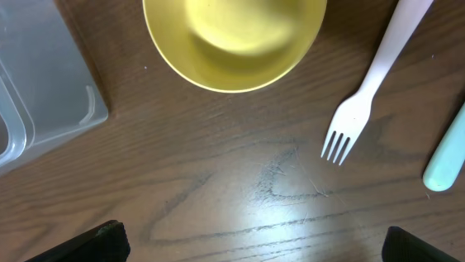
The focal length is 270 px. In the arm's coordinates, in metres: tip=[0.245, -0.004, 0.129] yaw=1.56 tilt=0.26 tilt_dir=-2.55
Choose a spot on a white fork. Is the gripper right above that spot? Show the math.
White fork: pixel (349, 120)
Where the gripper would land: (276, 152)
Error right in the picture: about 0.059 m
Error up in the picture: about 0.031 m
Picture right, in the arm's axes = (cos(yaw), sin(yaw)) = (cos(1.56), sin(1.56)) = (0.011, 1.000)
Picture up, in the arm's axes = (-sin(yaw), cos(yaw)) = (-1.000, 0.011)
Move = error right * picture right + error up * picture up = 0.059 * (0.011, 1.000) + 0.031 * (-1.000, 0.011) = (-0.030, 0.059) m
New position = tip + move = (0.245, -0.004) + (-0.030, 0.059) = (0.215, 0.055) m
Length of the move = sqrt((-0.030)^2 + 0.059^2) = 0.066 m
Lined up (within 0.02 m)? 0.066 >= 0.02, so no
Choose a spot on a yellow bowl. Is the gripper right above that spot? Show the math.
Yellow bowl: pixel (232, 42)
Where the gripper would land: (276, 152)
Error right in the picture: about -0.037 m
Error up in the picture: about 0.092 m
Picture right, in the arm's axes = (cos(yaw), sin(yaw)) = (cos(1.56), sin(1.56)) = (0.011, 1.000)
Picture up, in the arm's axes = (-sin(yaw), cos(yaw)) = (-1.000, 0.011)
Move = error right * picture right + error up * picture up = -0.037 * (0.011, 1.000) + 0.092 * (-1.000, 0.011) = (-0.092, -0.036) m
New position = tip + move = (0.245, -0.004) + (-0.092, -0.036) = (0.153, -0.040) m
Length of the move = sqrt((-0.092)^2 + (-0.036)^2) = 0.099 m
Lined up (within 0.02 m)? 0.099 >= 0.02, so no
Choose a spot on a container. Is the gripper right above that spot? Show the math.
Container: pixel (47, 106)
Where the gripper would land: (276, 152)
Error right in the picture: about -0.142 m
Error up in the picture: about 0.043 m
Picture right, in the arm's axes = (cos(yaw), sin(yaw)) = (cos(1.56), sin(1.56)) = (0.011, 1.000)
Picture up, in the arm's axes = (-sin(yaw), cos(yaw)) = (-1.000, 0.011)
Move = error right * picture right + error up * picture up = -0.142 * (0.011, 1.000) + 0.043 * (-1.000, 0.011) = (-0.045, -0.142) m
New position = tip + move = (0.245, -0.004) + (-0.045, -0.142) = (0.200, -0.146) m
Length of the move = sqrt((-0.045)^2 + (-0.142)^2) = 0.149 m
Lined up (within 0.02 m)? 0.149 >= 0.02, so no
